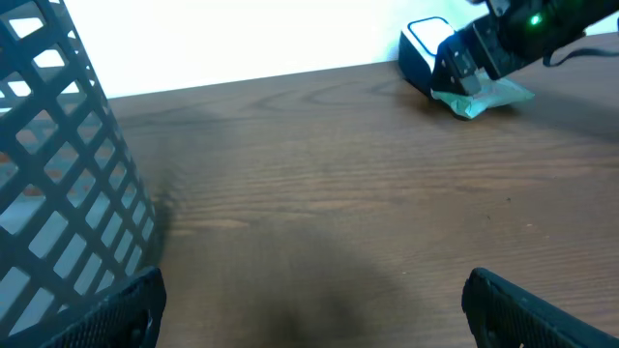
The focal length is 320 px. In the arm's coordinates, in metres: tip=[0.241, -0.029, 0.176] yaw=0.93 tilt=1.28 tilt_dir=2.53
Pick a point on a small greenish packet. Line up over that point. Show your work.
Small greenish packet: pixel (501, 92)
Going straight down, the gripper lands: below the image
Offset right in the image ≈ 0.249 m
Offset up in the image ≈ 0.348 m
Image right, in the arm's axes = (cos(yaw), sin(yaw)) = (cos(0.93), sin(0.93)) = (0.598, 0.802)
Image up, in the arm's axes = (-sin(yaw), cos(yaw)) = (-0.802, 0.598)
Move = offset right × image right + offset up × image up = 0.249 × (0.598, 0.802) + 0.348 × (-0.802, 0.598) = (-0.130, 0.408) m
Goal = tip + move = (0.241, -0.029) + (-0.130, 0.408) = (0.111, 0.379) m
Length of the move = √((-0.130)² + 0.408²) = 0.428 m
Already lined up (within 0.02 m)? 0.428 ≥ 0.02, so no
